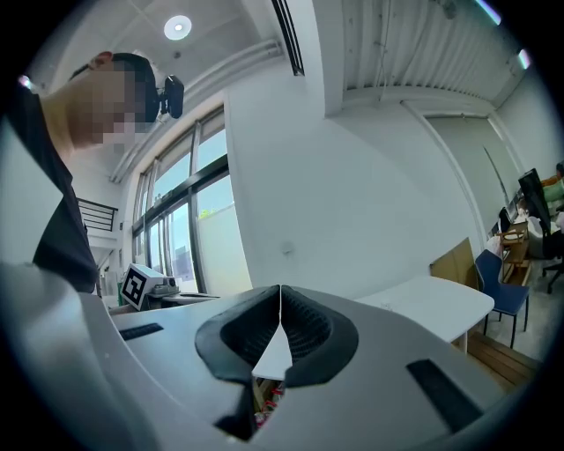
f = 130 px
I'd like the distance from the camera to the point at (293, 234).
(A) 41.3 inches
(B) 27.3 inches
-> (A) 41.3 inches
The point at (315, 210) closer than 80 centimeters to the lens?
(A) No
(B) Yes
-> (A) No
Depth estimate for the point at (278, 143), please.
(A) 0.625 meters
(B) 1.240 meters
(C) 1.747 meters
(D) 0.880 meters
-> (B) 1.240 meters
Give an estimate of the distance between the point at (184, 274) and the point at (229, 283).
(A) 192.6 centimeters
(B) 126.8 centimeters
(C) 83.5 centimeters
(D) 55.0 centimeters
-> (C) 83.5 centimeters
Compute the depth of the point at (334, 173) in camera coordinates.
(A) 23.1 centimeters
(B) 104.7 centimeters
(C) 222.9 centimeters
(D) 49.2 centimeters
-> (B) 104.7 centimeters
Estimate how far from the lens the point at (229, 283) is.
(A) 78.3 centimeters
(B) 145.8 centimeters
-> (B) 145.8 centimeters
